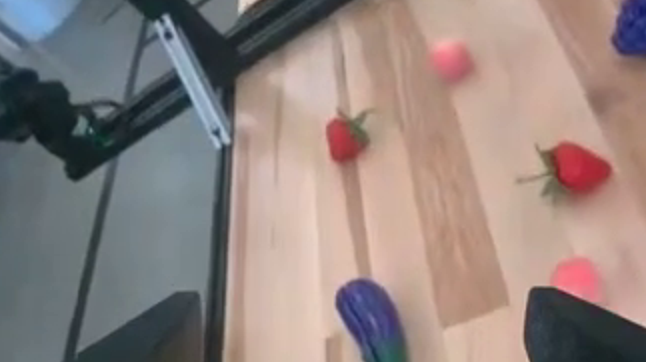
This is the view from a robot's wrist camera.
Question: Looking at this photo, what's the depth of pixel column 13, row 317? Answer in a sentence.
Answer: From where the picture was taken, pixel column 13, row 317 is about 250.6 cm away.

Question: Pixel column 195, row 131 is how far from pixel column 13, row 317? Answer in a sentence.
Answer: distance from pixel column 13, row 317 to pixel column 195, row 131 is roughly 214.4 cm

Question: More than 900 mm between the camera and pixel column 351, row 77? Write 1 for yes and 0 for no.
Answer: 0

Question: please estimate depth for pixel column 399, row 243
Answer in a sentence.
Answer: The distance from the camera to pixel column 399, row 243 is 46.8 cm.

